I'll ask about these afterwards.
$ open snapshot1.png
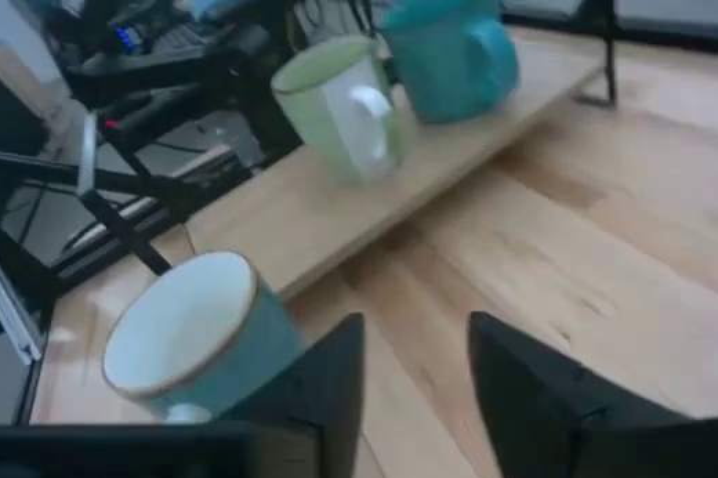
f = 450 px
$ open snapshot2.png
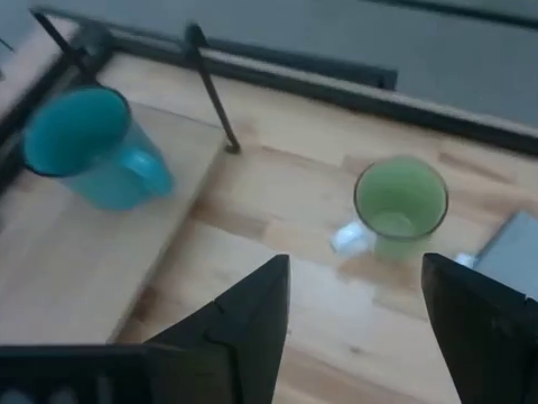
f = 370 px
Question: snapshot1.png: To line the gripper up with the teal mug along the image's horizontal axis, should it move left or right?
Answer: Left.

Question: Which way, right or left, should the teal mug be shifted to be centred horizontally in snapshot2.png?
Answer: Right.

